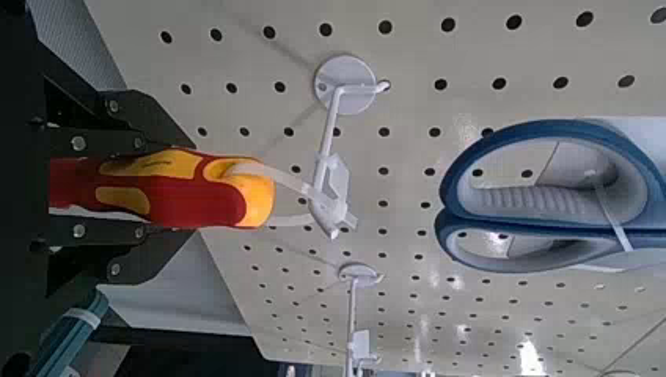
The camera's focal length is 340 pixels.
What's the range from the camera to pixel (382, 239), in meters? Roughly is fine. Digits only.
0.26

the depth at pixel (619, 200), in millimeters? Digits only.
104

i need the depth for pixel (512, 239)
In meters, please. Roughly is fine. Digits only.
0.14

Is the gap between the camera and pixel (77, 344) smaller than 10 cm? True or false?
false

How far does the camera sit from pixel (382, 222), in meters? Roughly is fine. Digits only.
0.25

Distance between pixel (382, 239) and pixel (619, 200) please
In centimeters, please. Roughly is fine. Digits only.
17

